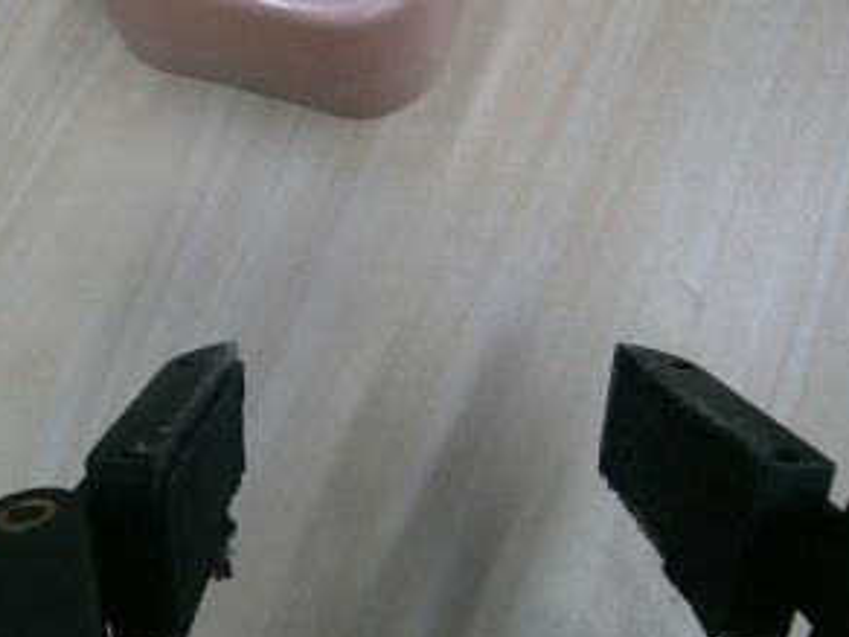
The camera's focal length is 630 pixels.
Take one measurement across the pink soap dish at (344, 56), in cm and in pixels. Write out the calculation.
Real span ≈ 7.5 cm
Edges: (141, 59), (443, 59)
Apparent span = 443 − 141 = 302 px
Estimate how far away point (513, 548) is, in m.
0.14
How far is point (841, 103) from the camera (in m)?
0.15
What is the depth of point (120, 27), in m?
0.15
